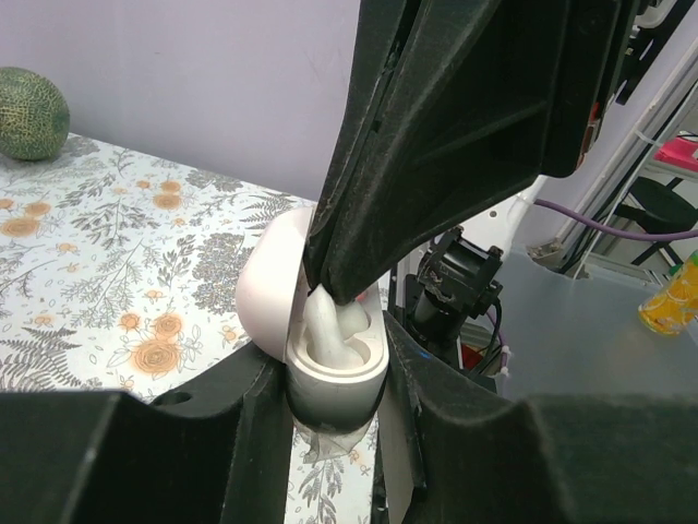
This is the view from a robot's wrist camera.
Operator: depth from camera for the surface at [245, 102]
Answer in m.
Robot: 0.682
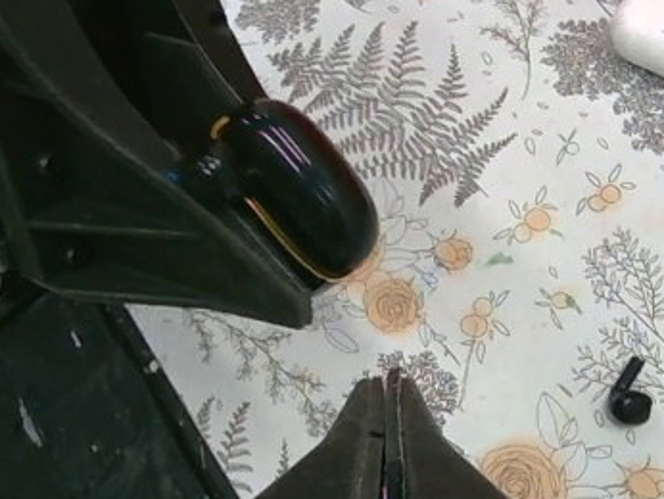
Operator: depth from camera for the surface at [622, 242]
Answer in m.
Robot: 0.345
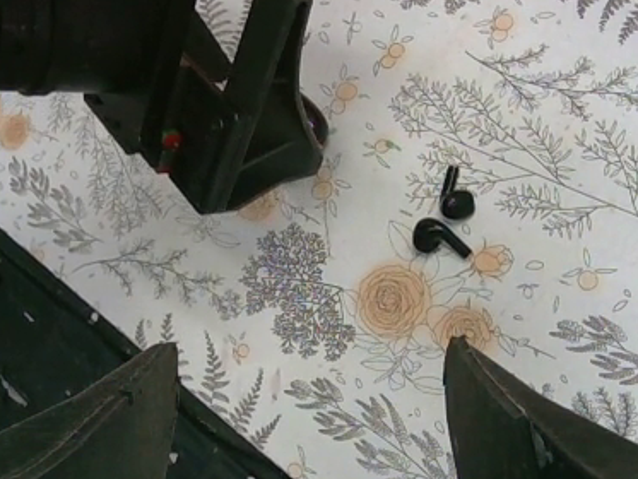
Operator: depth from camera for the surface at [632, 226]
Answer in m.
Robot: 0.321
